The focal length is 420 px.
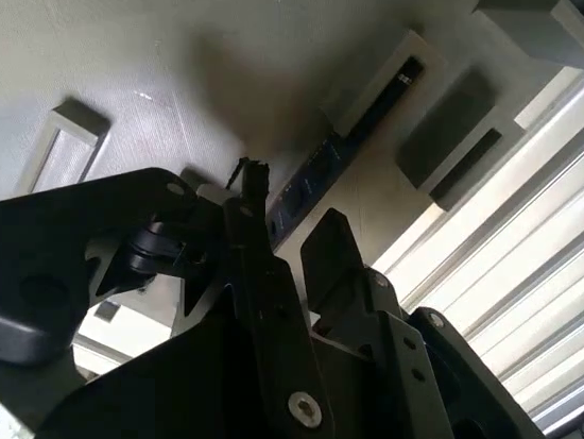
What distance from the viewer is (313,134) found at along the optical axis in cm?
15.4

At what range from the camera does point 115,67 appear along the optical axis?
138mm

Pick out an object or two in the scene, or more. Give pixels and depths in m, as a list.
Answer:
- ram (344, 146): 0.138 m

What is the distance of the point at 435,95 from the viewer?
0.492 ft

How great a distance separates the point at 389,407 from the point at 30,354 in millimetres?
59

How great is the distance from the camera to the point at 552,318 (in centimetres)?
21.4

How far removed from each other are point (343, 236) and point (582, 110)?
0.109 m

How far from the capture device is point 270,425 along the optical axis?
0.058 metres

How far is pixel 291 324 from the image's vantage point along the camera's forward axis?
0.079 meters

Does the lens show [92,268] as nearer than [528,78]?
Yes

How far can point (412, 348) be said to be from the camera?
0.299ft

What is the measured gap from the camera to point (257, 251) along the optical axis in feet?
0.326

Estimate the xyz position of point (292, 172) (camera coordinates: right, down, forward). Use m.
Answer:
(0.000, -0.018, 0.161)

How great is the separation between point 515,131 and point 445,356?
7.7cm

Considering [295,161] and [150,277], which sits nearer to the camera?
[150,277]

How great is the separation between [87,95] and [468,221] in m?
0.159

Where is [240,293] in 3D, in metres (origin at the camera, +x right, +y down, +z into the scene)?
(-0.010, 0.015, 0.083)

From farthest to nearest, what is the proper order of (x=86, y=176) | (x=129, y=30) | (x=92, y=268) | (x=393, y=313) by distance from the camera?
1. (x=86, y=176)
2. (x=129, y=30)
3. (x=393, y=313)
4. (x=92, y=268)
